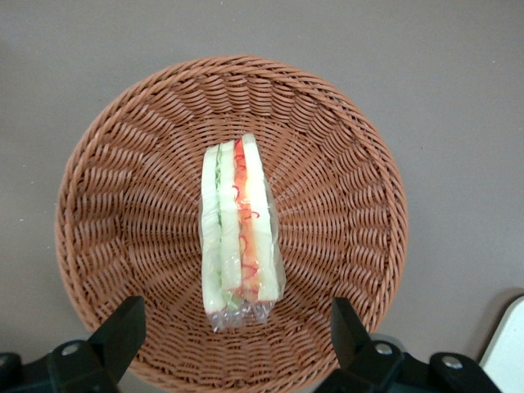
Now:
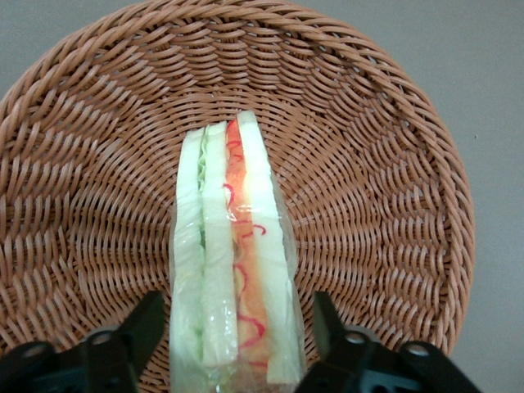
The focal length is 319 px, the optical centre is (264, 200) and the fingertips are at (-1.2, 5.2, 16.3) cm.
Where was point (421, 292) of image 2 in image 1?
[373, 262]
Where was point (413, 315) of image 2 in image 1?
[367, 278]
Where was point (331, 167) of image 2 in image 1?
[310, 172]
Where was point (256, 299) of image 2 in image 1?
[252, 254]
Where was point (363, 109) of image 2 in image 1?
[331, 131]
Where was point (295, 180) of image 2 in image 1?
[284, 181]
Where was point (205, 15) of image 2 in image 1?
[220, 71]
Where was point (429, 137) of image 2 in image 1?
[374, 153]
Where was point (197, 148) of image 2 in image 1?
[214, 160]
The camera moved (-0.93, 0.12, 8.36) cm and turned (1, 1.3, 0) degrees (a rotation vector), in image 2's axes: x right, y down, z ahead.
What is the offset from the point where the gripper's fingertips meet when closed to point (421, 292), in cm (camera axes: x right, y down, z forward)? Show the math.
Match in image 1: (373, 262)
Lens distortion: small
With the camera's turn undone = (373, 262) rotated by (-1, -1.3, 0) degrees = (365, 267)
Shift in x = 365 − 421 = -56 px
Pixels from centre = 365 − 264 = 101 px
Depth = (focal length × move right − pixels from centre × move ahead) ÷ shift = (319 × (-0.93) − 101 × 8.36) ÷ (-56) = (-296.67 − 844.36) ÷ (-56) = -1141.03 ÷ (-56) = 20.4 cm
Right of the camera = (x − centre x) × depth ÷ focal length = (421 − 264) × 20.4 ÷ 319 = 10.0 cm
Down from the camera = (y − centre y) × depth ÷ focal length = (292 − 200) × 20.4 ÷ 319 = 5.9 cm
From the fingertips = (right, down, depth) − fingertips = (10.0, 5.9, 20.4) − (-1.2, 5.2, 16.3) = (11.2, 0.7, 4.1) cm
Would the fingertips close on that exact spot? no
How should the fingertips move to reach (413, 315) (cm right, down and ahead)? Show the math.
Match in image 1: (367, 278)
Lens distortion: small
With the camera's turn undone = (367, 278) rotated by (-1, -1.3, 0) degrees = (359, 283)
Shift in x = 359 − 413 = -54 px
Pixels from centre = 359 − 264 = 95 px
Depth = (focal length × move right − pixels from centre × move ahead) ÷ shift = (319 × (-0.93) − 95 × 8.36) ÷ (-54) = (-296.67 − 794.2) ÷ (-54) = -1090.87 ÷ (-54) = 20.2 cm
Right of the camera = (x − centre x) × depth ÷ focal length = (413 − 264) × 20.2 ÷ 319 = 9.4 cm
Down from the camera = (y − centre y) × depth ÷ focal length = (315 − 200) × 20.2 ÷ 319 = 7.3 cm
From the fingertips = (right, down, depth) − fingertips = (9.4, 7.3, 20.2) − (-1.2, 5.2, 16.3) = (10.6, 2.1, 3.9) cm
Would the fingertips close on that exact spot? no
